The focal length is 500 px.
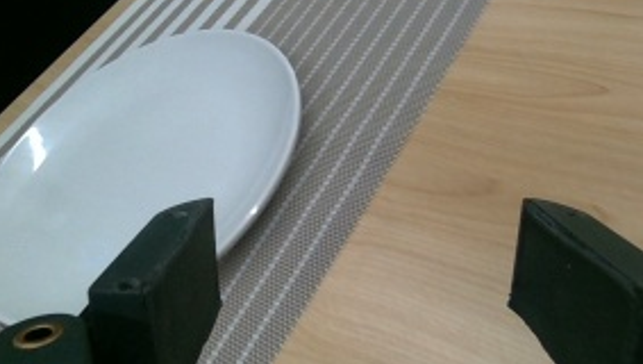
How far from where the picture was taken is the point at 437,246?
0.194 m

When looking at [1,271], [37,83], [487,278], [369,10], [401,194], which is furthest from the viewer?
[37,83]

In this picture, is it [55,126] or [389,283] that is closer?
[389,283]

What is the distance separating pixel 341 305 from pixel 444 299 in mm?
39

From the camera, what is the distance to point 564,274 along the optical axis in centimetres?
8.3

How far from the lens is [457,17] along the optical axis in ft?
0.900

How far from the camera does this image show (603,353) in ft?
0.239

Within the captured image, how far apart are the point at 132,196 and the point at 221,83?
0.088 m

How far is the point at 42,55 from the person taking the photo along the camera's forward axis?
0.450m

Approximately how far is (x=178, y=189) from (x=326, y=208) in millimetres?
89

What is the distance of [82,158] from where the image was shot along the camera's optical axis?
0.315 m

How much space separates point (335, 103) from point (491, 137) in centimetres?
8.5

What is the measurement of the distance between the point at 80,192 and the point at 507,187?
238 mm

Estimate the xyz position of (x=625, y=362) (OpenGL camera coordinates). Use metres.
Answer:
(0.043, -0.026, -0.068)

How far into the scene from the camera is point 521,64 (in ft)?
0.779

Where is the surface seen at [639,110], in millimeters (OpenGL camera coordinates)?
(130, 29, -201)

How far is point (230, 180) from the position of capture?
0.842ft

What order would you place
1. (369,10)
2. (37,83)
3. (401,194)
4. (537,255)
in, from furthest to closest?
(37,83) → (369,10) → (401,194) → (537,255)

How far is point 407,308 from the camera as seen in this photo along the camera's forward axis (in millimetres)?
183

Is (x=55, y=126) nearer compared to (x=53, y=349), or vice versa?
(x=53, y=349)

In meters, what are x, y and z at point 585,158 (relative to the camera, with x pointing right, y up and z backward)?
(0.105, 0.009, -0.196)

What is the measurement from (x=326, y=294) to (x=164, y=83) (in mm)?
200

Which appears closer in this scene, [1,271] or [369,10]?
[1,271]
